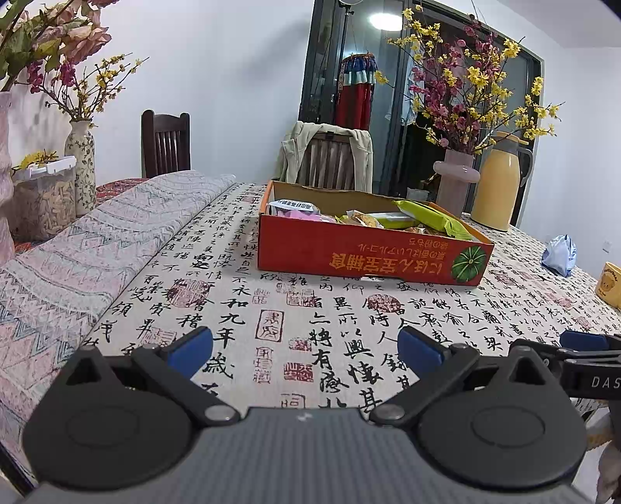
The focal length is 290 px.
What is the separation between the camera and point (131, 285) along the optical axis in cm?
27.6

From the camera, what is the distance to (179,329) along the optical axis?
0.757 feet

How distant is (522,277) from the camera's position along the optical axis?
439 mm

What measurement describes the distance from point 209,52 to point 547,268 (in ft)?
6.000

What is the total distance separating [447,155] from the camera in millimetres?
741

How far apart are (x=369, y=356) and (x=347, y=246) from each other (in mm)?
143

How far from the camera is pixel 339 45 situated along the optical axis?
62.53 inches

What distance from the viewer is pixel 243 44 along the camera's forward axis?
1586 mm

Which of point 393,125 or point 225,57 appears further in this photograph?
point 393,125

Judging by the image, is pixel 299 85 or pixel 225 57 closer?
pixel 225 57

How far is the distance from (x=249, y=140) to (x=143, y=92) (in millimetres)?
1173

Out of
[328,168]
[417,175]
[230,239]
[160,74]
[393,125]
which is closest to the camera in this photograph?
[230,239]

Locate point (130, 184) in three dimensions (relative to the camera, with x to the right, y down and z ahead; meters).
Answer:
(-0.509, -0.210, 0.711)

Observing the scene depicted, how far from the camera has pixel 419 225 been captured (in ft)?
1.397

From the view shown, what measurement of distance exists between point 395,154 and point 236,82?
4.421ft

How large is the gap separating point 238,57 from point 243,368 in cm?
207.7

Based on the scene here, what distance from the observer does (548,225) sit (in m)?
2.275

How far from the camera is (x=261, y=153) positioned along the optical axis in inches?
78.14

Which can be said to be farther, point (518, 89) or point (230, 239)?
point (518, 89)

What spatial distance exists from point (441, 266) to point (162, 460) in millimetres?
382

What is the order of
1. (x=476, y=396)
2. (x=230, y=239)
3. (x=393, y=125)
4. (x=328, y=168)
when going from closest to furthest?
(x=476, y=396)
(x=230, y=239)
(x=328, y=168)
(x=393, y=125)

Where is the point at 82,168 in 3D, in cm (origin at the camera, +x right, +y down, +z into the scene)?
(-43.2, -17.1, 41.6)

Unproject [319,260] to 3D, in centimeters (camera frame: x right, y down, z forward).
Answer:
(1.6, 0.4, 34.4)
